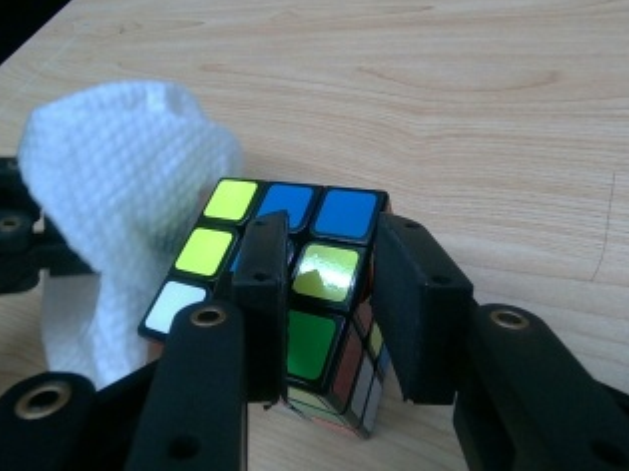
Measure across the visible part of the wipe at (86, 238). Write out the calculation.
Real span ≈ 9.0 cm
Endpoints: (42, 329), (164, 82)
Span in the image = √((164 - 42)² + (329 - 82)²) = 275 px
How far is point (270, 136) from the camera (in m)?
0.235
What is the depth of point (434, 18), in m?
0.248
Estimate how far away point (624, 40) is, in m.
0.194
